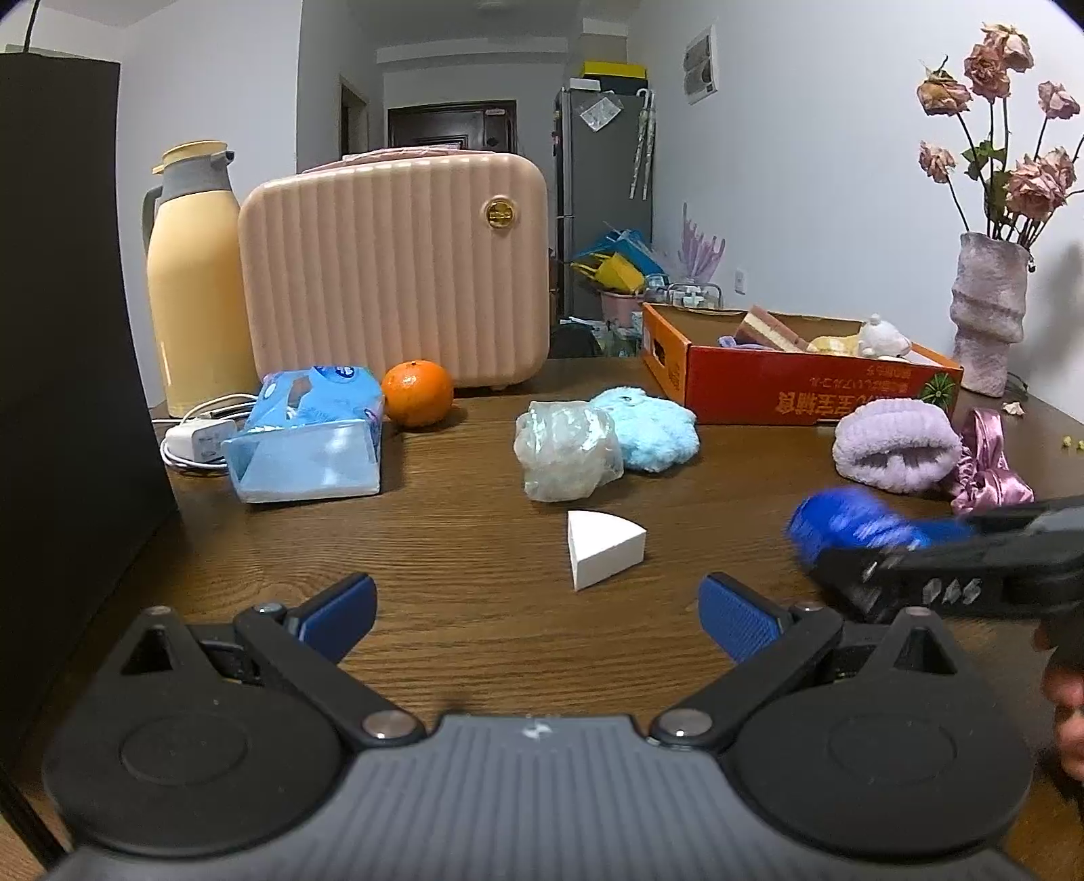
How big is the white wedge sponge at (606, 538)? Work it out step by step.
Actual span ≈ 3.5 cm
Edges: (606, 513), (606, 579)
Span in the image = 579 - 513 = 66 px
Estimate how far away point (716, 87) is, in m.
1.671
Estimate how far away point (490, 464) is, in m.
0.364
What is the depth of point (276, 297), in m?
0.421
